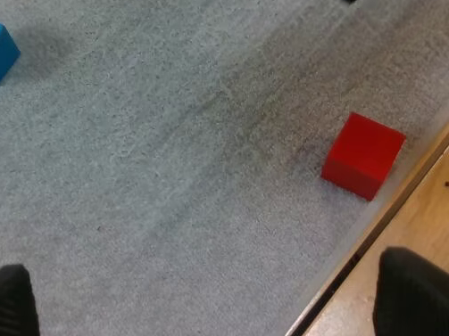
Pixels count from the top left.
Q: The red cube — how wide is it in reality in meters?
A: Roughly 0.040m.
